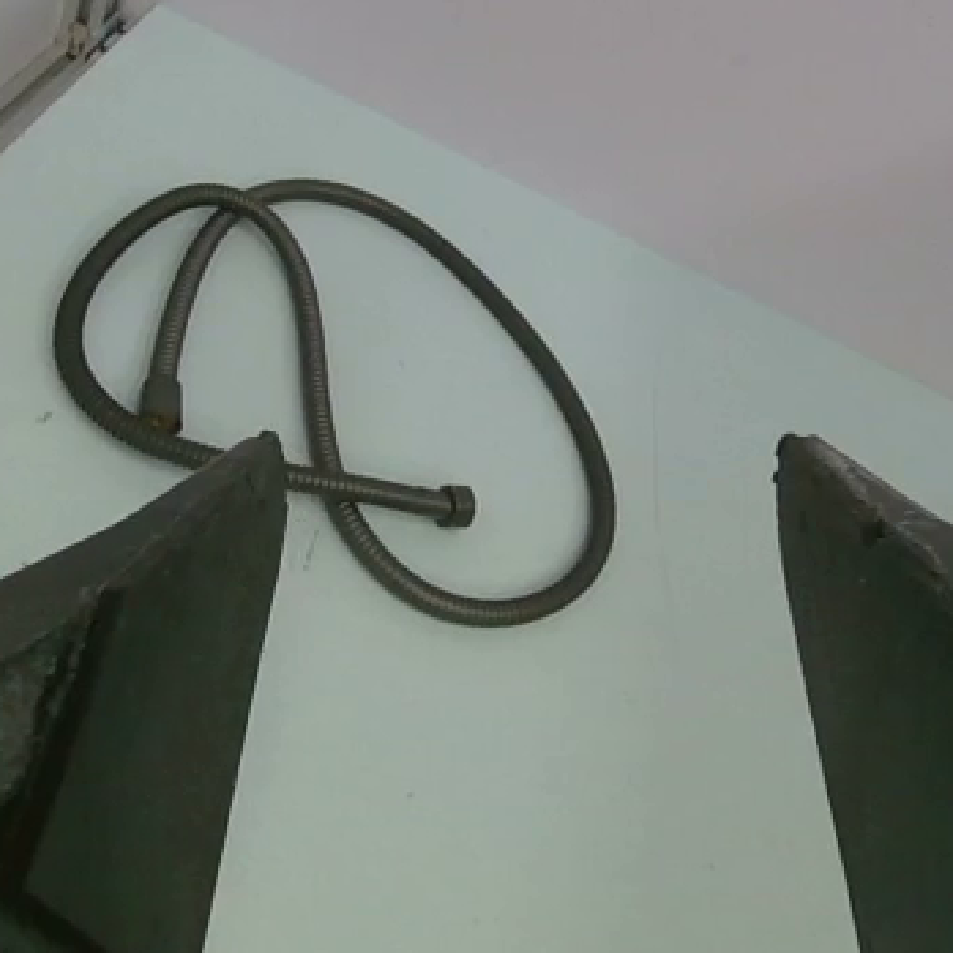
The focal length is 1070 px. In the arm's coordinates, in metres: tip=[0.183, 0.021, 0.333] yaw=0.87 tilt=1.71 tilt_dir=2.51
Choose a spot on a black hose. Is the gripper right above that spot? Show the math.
Black hose: pixel (154, 432)
Spot straight below the gripper: below the image
Error right in the image: about -0.055 m
Error up in the image: about 0.244 m
Image right, in the arm's axes = (cos(yaw), sin(yaw)) = (cos(0.87), sin(0.87)) = (0.645, 0.764)
Image up, in the arm's axes = (-sin(yaw), cos(yaw)) = (-0.764, 0.645)
Move = error right * image right + error up * image up = -0.055 * (0.645, 0.764) + 0.244 * (-0.764, 0.645) = (-0.222, 0.115) m
Goal = tip + move = (0.183, 0.021) + (-0.222, 0.115) = (-0.039, 0.136) m
Length of the move = sqrt((-0.222)^2 + 0.115^2) = 0.250 m
Lined up (within 0.02 m)? 0.250 >= 0.02, so no
